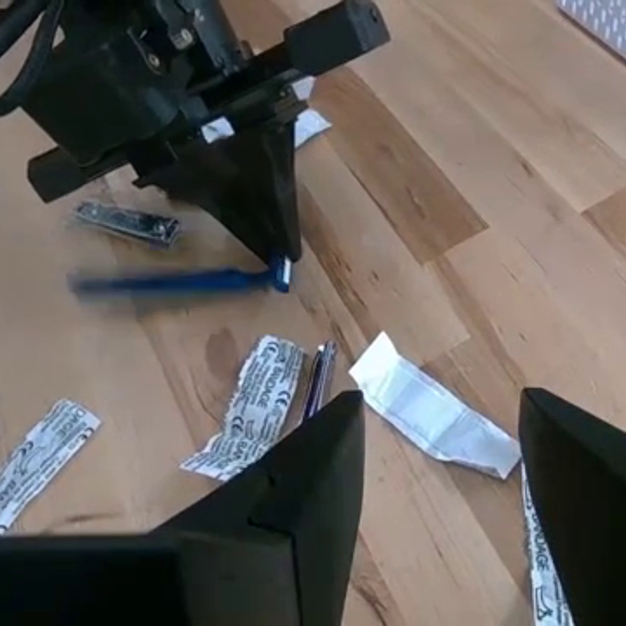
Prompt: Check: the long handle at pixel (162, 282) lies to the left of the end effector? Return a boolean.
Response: true

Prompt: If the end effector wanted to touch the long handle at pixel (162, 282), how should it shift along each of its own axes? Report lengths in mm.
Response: The gripper should go 138 mm left, 36 mm down and 196 mm forward.

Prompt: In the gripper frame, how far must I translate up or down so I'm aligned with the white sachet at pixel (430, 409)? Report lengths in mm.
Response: It's 73 mm down in the gripper's frame.

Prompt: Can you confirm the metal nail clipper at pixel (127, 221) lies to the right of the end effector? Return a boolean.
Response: false

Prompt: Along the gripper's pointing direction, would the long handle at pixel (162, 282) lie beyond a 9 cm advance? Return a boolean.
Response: true

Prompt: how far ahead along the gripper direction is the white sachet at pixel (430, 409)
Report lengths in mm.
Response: 126 mm along the approach axis.

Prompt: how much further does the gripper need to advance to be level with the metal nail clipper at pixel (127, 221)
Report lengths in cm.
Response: 22.4 cm forward.

